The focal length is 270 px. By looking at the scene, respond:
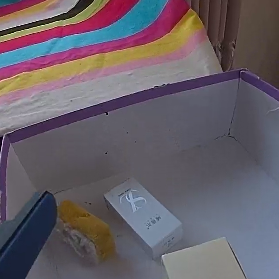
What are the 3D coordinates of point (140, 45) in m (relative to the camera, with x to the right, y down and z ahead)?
(0.000, -0.145, 0.409)

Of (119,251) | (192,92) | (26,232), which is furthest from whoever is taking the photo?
(192,92)

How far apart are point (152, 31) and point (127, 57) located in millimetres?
84

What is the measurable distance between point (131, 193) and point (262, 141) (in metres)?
0.187

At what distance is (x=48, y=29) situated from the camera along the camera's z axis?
1.638 feet

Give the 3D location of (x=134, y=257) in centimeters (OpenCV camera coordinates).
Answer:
(-0.8, 12.9, 27.9)

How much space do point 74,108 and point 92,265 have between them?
0.174 meters

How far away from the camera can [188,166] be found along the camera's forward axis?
369 mm

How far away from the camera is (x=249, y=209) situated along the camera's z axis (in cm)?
31.1

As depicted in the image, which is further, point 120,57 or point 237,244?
point 120,57

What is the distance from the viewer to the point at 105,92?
1.050ft

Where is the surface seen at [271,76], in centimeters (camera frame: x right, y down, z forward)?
(50.9, -24.1, 95.0)

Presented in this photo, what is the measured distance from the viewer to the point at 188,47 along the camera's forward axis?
0.377 meters

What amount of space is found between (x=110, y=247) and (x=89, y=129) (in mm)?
130

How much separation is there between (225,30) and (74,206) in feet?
2.257

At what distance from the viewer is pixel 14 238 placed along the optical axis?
81 mm

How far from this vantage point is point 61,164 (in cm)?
31.7

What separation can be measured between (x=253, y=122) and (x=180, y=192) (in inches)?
5.32

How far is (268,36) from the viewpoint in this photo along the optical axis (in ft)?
2.656

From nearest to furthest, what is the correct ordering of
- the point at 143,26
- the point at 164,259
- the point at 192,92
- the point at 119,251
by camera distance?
the point at 164,259 → the point at 119,251 → the point at 192,92 → the point at 143,26

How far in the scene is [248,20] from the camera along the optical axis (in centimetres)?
73.8

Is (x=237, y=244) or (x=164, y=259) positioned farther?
(x=237, y=244)
